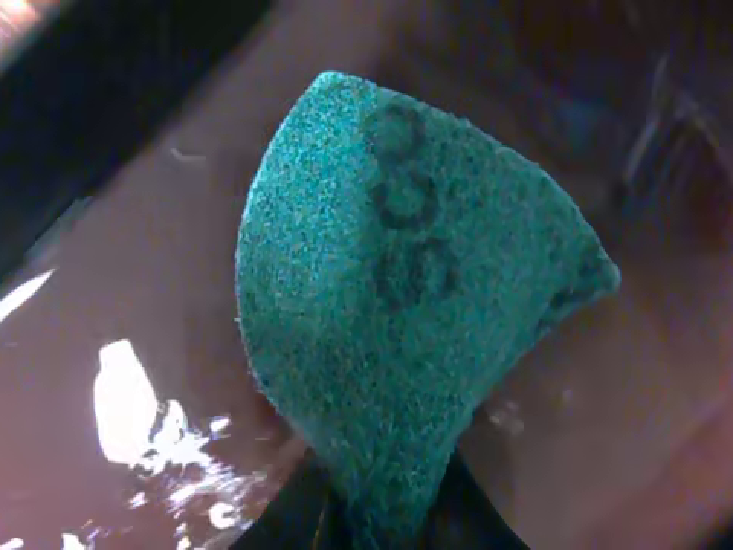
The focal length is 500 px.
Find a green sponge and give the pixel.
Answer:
[408,291]

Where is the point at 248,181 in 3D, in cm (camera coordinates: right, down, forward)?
(-2.5, -2.0, 10.7)

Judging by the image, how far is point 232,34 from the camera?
102mm

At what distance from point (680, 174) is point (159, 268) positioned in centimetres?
12.3

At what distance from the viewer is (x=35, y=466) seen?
0.112m

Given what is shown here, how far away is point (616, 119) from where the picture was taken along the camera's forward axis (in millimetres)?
112

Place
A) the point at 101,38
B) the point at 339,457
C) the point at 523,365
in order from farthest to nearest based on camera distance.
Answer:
1. the point at 523,365
2. the point at 101,38
3. the point at 339,457

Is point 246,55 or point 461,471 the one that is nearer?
point 461,471

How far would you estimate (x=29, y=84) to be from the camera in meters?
0.100

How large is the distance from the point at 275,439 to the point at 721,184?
0.407 ft

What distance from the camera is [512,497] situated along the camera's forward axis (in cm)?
12.6

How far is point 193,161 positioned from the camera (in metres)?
0.105

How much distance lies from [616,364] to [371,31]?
99mm

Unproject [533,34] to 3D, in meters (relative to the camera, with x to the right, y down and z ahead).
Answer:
(0.037, -0.053, 0.107)

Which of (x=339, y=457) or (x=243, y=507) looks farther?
(x=243, y=507)

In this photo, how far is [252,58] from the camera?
0.103m

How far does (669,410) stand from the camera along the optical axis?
12.7cm
